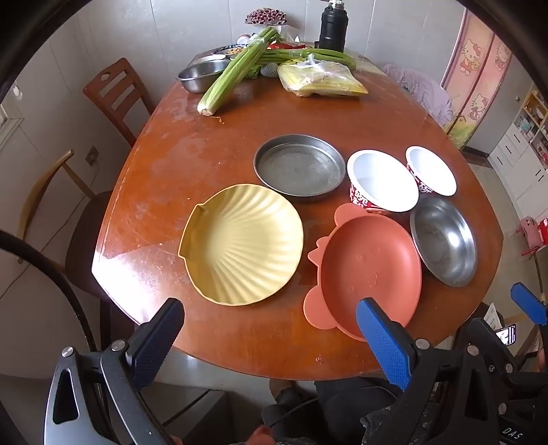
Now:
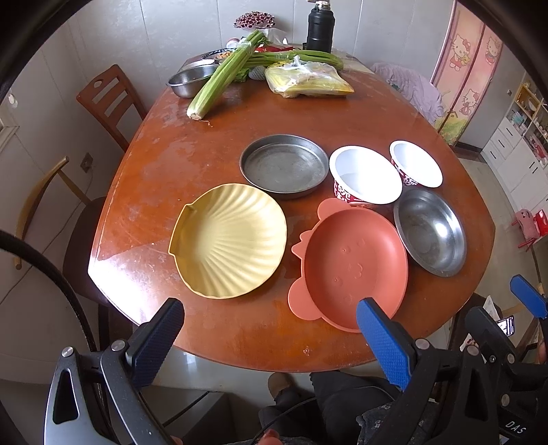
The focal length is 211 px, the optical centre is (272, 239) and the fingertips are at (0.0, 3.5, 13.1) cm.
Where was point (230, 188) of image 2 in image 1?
[244, 189]
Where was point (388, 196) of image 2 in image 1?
[405, 204]
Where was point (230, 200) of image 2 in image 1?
[244, 201]
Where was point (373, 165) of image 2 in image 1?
[390, 170]
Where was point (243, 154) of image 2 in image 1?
[256, 154]
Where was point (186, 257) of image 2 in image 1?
[197, 260]
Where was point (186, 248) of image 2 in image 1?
[197, 250]
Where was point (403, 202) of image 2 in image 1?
[418, 209]
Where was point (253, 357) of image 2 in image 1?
[265, 365]
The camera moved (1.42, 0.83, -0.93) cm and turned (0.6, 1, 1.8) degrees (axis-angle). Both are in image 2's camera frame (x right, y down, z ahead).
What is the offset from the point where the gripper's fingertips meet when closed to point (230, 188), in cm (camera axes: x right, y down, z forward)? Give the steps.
Match in image 1: (244, 189)
Lens distortion: small
With the camera's turn undone = (244, 189) rotated by (-0.6, -1, -1.8) degrees = (239, 192)
Disparity in x = 239 - 230 = 9 px, too small to triangulate
Depth by eye ~ 27.8 cm
Right of the camera ~ -5.7 cm
Down from the camera ~ -6.9 cm
From the fingertips = (right, down, depth) - fingertips = (-5.7, -6.9, 27.8) - (0.0, 3.5, 13.1) = (-5.7, -10.4, 14.7) cm
Would the fingertips close on that exact spot? no
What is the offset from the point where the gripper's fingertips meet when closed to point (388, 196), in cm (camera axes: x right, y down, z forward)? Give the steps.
Match in image 1: (405, 204)
Lens distortion: too large to triangulate
Depth by eye ~ 24.1 cm
Right of the camera ~ 15.3 cm
Down from the camera ~ -5.5 cm
From the fingertips = (right, down, depth) - fingertips = (15.3, -5.5, 24.1) - (0.0, 3.5, 13.1) = (15.3, -9.0, 11.0) cm
Would the fingertips close on that exact spot? no
